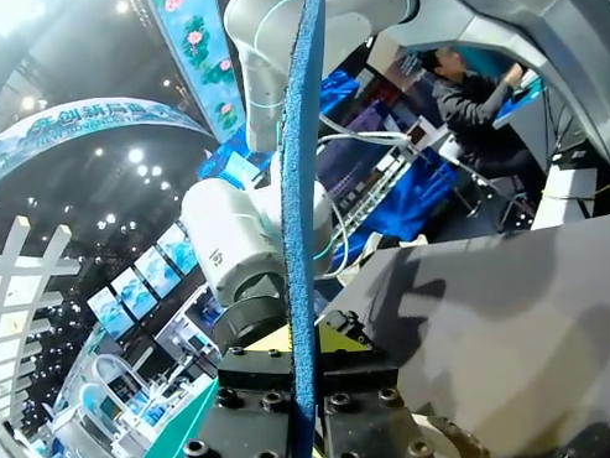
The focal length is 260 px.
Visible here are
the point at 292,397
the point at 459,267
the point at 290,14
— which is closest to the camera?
the point at 292,397

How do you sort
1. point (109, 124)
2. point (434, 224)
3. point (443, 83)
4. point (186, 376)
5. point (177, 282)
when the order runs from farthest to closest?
point (177, 282), point (186, 376), point (109, 124), point (434, 224), point (443, 83)

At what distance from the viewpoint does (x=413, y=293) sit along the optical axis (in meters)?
0.464

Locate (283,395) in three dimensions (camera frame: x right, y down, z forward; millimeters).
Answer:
(-7, 52, 69)

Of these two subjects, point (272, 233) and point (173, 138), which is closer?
point (272, 233)

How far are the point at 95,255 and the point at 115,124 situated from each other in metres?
3.673

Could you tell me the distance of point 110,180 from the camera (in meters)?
4.114

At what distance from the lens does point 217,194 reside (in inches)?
13.18

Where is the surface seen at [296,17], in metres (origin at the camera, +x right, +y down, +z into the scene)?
(-0.015, -0.268, 0.254)

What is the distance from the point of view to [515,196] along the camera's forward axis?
124.7 cm

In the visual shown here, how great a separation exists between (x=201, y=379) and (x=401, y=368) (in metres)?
5.750

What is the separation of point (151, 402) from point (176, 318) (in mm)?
2156

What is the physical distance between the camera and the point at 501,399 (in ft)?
0.476

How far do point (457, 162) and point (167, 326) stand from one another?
6.291 meters

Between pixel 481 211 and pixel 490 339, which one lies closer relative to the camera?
pixel 490 339

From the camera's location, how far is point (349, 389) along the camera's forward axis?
0.072m

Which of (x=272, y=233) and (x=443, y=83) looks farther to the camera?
(x=443, y=83)

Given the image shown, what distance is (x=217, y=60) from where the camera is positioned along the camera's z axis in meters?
4.044

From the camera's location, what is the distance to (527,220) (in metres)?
1.238

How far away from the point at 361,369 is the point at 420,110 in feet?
16.030

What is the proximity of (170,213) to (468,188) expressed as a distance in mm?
6410

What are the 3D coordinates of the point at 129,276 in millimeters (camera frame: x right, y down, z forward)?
(-4386, 1170, 5385)

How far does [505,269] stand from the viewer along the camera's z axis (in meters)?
0.273
